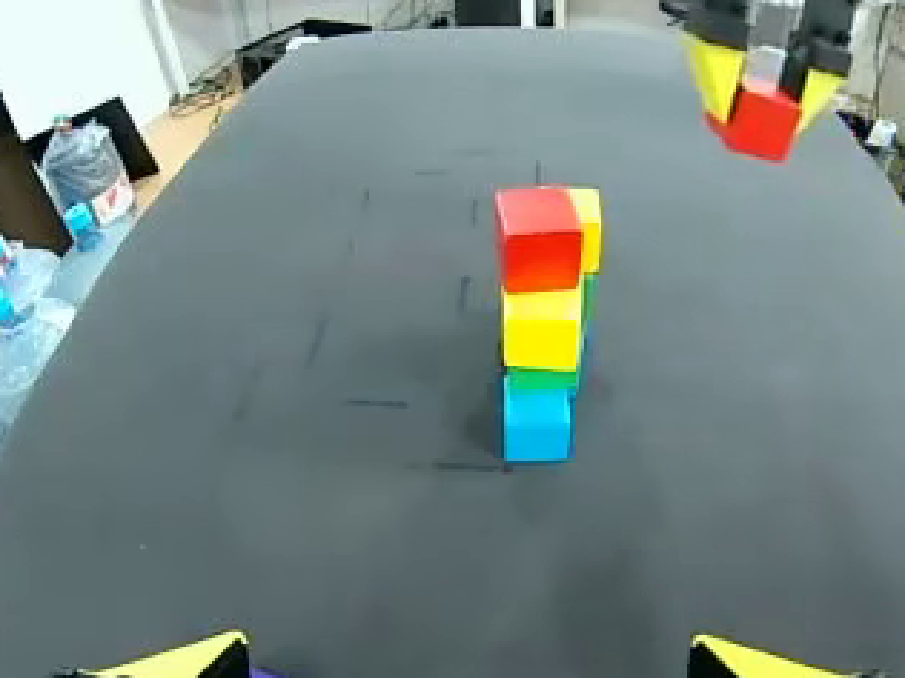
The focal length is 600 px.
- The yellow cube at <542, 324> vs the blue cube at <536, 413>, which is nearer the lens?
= yellow cube
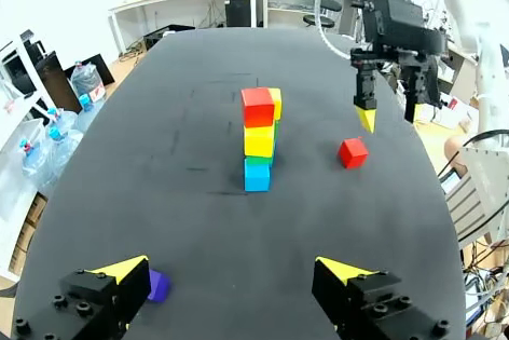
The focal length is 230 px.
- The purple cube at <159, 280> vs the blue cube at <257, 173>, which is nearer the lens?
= purple cube
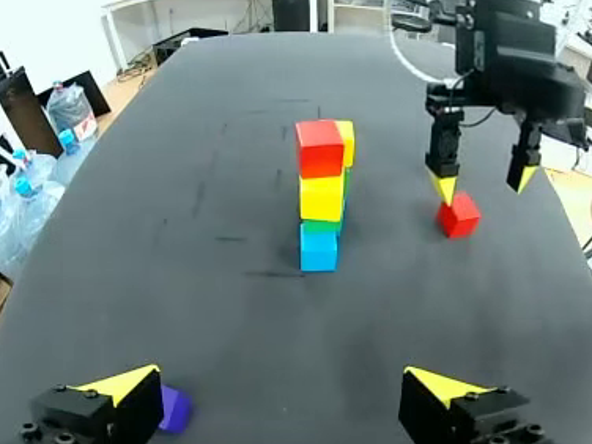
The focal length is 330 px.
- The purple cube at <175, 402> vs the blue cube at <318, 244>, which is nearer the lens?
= purple cube
